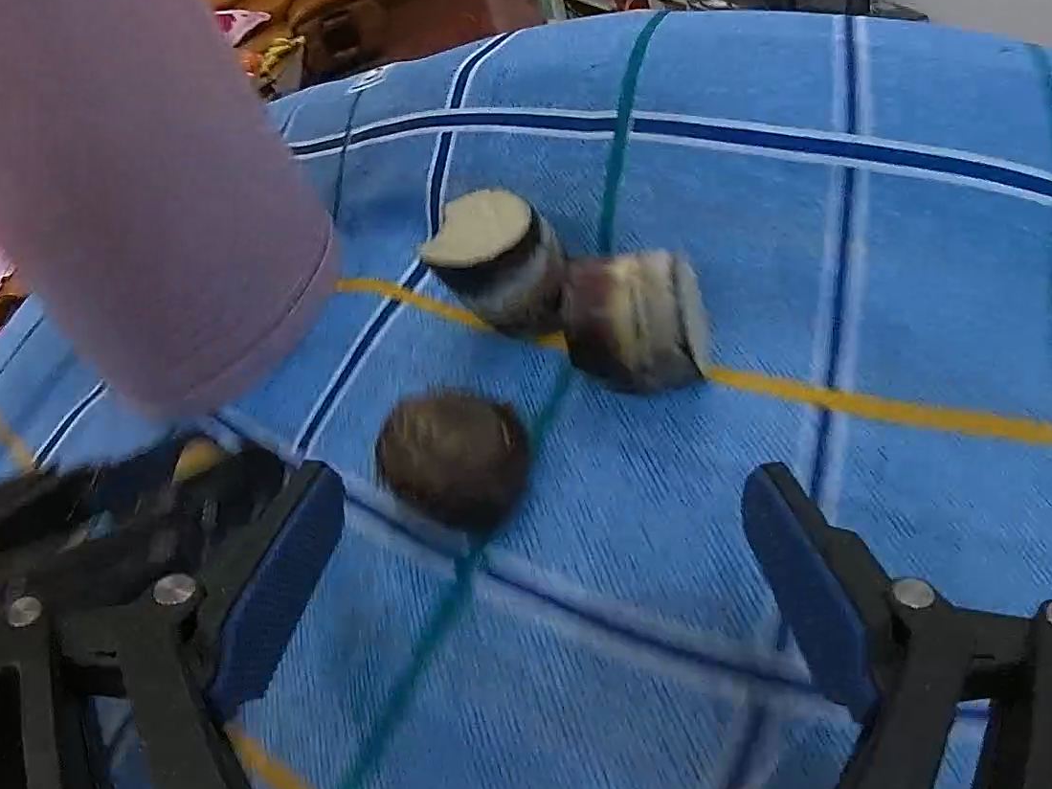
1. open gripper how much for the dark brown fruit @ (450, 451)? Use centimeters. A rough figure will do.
The estimated width of the dark brown fruit @ (450, 451) is 4 cm.
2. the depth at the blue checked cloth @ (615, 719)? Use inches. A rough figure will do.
Seen from the camera, the blue checked cloth @ (615, 719) lies at a depth of 4 in.
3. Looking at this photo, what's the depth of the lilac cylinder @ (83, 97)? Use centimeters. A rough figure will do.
The distance between the lens and the lilac cylinder @ (83, 97) is 13 cm.
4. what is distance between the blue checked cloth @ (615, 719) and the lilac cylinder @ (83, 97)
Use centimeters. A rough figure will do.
In the real scene, the blue checked cloth @ (615, 719) and the lilac cylinder @ (83, 97) are separated by 23 cm, point to point.
